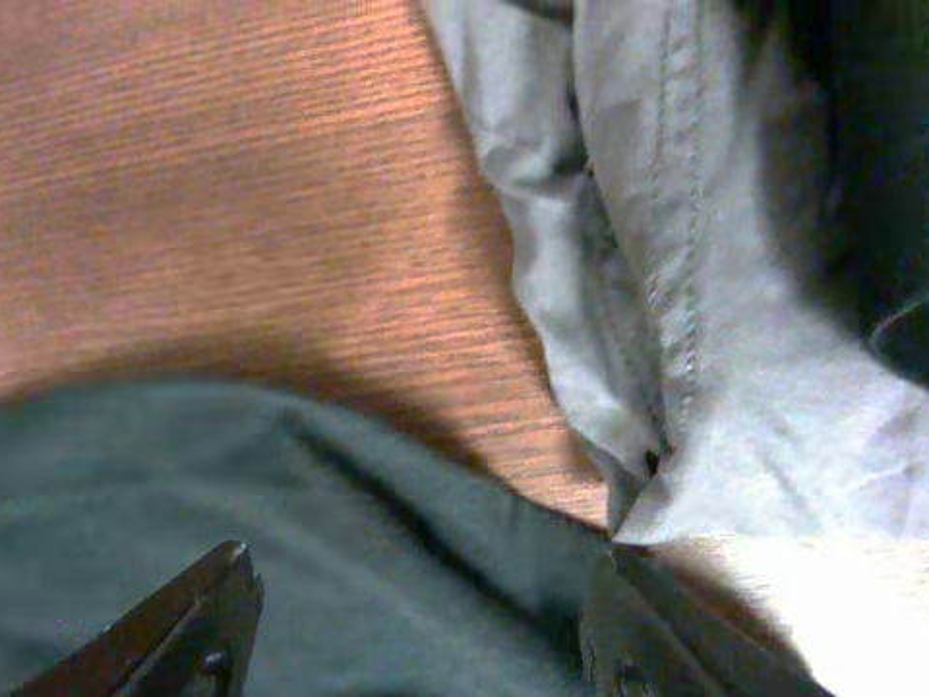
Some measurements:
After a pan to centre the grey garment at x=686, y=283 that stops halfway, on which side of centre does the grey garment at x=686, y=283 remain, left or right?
right
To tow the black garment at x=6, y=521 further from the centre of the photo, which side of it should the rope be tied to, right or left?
left
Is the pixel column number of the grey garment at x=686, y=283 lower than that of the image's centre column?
no
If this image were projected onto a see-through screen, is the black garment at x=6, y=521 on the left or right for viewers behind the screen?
right
